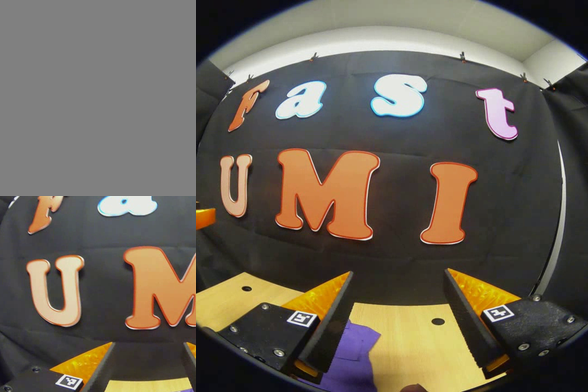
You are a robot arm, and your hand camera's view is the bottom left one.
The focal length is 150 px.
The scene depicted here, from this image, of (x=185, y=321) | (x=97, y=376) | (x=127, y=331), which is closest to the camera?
(x=97, y=376)

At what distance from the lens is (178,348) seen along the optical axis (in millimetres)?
490

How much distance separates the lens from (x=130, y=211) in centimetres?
47.1

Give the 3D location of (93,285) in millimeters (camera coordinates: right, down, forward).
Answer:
(-17, -35, 543)

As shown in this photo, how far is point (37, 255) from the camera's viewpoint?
654 mm

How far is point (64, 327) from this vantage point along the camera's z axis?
2.083ft

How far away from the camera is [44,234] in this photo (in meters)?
0.637

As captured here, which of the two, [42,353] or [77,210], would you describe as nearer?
[77,210]

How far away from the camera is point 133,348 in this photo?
55.3 cm

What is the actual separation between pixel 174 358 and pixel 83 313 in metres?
0.445

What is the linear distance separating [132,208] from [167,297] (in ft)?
1.346

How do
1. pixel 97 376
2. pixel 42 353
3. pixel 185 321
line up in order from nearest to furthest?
pixel 97 376 < pixel 185 321 < pixel 42 353

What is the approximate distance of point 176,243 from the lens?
41.3 centimetres

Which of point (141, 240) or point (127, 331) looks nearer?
point (141, 240)

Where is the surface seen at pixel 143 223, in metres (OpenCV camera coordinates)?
(0.147, -0.293, 0.453)

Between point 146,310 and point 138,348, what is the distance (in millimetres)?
204

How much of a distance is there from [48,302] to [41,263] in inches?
7.81

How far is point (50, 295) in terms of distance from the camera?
0.641 m

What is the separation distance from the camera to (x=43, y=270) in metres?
0.637

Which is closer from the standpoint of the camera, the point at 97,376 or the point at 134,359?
the point at 97,376

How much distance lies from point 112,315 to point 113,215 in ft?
1.452

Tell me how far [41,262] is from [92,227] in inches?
11.78

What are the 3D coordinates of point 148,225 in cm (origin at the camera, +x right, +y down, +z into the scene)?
(16.5, -28.4, 44.6)
